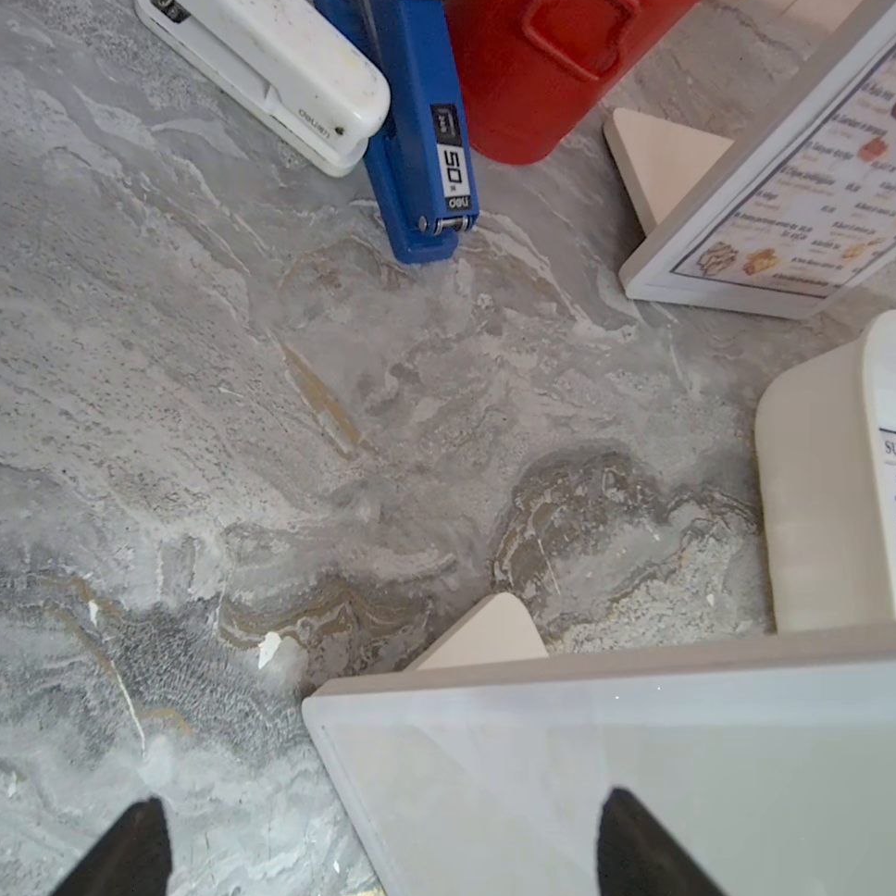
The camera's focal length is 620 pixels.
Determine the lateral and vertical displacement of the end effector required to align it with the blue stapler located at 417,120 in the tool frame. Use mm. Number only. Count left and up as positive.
-15, 91
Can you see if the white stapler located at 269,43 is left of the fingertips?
Yes.
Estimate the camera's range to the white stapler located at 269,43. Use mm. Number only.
231
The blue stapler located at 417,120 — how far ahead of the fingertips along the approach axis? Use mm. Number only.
218
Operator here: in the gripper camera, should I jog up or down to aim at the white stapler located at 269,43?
up
